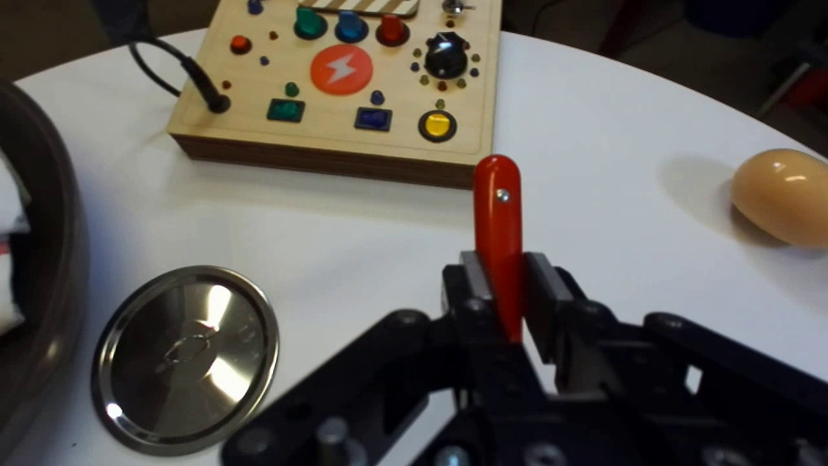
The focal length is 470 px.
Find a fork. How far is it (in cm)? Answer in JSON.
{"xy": [498, 213], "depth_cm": 16.6}
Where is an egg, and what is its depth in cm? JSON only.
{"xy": [785, 197], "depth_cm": 25.5}
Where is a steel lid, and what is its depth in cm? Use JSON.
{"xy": [188, 359], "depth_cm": 26.2}
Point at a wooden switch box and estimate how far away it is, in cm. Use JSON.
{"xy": [336, 145], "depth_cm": 28.8}
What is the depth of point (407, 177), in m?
0.298
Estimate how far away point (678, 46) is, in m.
1.291
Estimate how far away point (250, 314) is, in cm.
27.1
